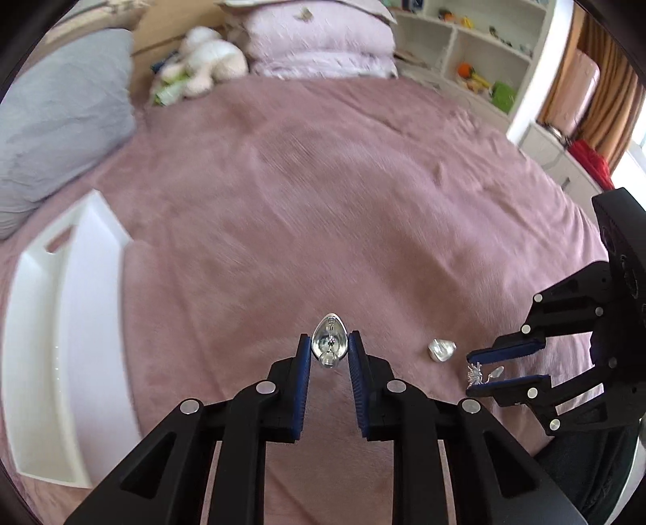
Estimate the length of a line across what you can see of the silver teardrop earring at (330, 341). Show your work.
Physical span ≈ 2.8 cm
Opposite edges: (330, 313), (330, 367)
Apparent span = 367 − 313 = 54 px
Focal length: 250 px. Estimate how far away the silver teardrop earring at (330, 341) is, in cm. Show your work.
Distance = focal length × physical span ÷ apparent span = 250 × 2.8 ÷ 54 = 13.0 cm
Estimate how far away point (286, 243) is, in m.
0.240
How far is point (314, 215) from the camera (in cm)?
25.9
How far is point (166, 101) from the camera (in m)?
0.493
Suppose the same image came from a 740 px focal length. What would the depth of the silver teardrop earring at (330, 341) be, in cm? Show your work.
Distance = focal length × physical span ÷ apparent span = 740 × 2.8 ÷ 54 = 38.4 cm
